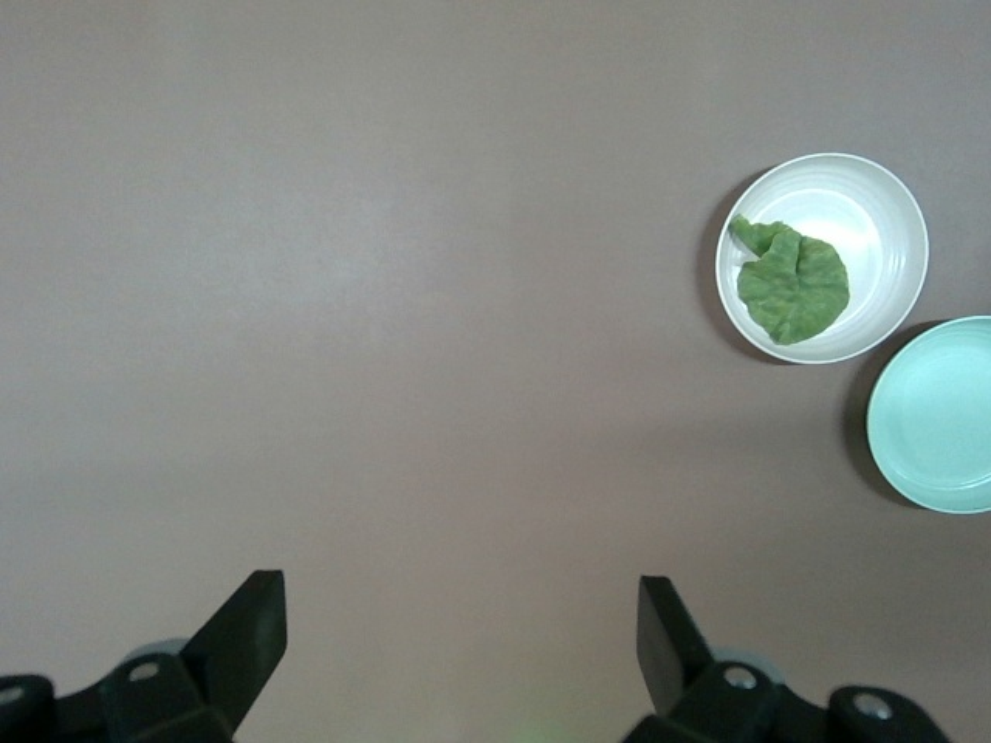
Check this for me: is the lettuce at column 795, row 282 narrower than 6 inches? (yes/no) -> Yes.
Must the cream plate at column 883, row 217 go left or right to be in the horizontal centre of the picture? -> Left.
camera fixed. does the lettuce at column 795, row 282 move left or right to get centred horizontally? -> Left.
